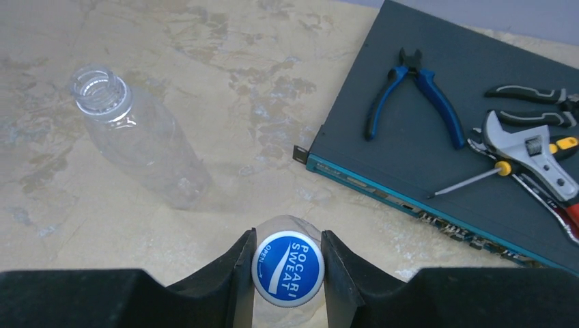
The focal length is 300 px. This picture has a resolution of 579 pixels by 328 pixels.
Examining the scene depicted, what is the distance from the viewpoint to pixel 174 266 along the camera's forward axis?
0.337m

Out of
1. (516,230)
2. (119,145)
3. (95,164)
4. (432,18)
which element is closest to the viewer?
(119,145)

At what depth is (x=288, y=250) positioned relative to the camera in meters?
0.116

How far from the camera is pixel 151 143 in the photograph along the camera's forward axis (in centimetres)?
21.9

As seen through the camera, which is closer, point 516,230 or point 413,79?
point 516,230

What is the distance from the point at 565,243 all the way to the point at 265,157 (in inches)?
13.98

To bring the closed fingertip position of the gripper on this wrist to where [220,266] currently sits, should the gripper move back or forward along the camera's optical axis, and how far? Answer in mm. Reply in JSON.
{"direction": "back", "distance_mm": 54}

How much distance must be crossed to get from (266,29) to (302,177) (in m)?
0.252

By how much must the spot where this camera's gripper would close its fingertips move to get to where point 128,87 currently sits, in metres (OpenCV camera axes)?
(-0.107, -0.089, 0.047)

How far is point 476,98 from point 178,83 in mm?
409

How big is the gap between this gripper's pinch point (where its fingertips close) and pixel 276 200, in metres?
0.225

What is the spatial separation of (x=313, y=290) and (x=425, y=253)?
291mm

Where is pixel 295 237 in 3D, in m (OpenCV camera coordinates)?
(0.000, 0.028, 0.118)

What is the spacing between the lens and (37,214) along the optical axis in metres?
0.350

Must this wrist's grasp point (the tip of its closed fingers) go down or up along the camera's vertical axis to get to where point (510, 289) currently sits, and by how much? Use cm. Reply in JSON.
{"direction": "up", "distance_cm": 2.3}

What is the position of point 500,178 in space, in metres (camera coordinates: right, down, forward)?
(0.241, 0.013, 0.345)

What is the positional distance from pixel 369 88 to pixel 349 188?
0.132 m

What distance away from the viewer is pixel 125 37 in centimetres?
45.0

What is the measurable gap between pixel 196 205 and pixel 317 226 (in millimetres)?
150

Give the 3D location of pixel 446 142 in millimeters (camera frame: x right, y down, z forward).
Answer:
(186, -30, 360)

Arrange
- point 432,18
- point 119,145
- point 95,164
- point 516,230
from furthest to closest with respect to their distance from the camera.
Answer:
1. point 432,18
2. point 95,164
3. point 516,230
4. point 119,145

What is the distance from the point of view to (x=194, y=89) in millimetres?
423

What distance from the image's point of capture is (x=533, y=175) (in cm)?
33.2

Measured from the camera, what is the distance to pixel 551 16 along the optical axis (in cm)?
45.4

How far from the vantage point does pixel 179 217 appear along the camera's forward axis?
1.172 feet

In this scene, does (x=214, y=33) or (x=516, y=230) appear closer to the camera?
(x=516, y=230)

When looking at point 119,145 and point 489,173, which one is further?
point 489,173
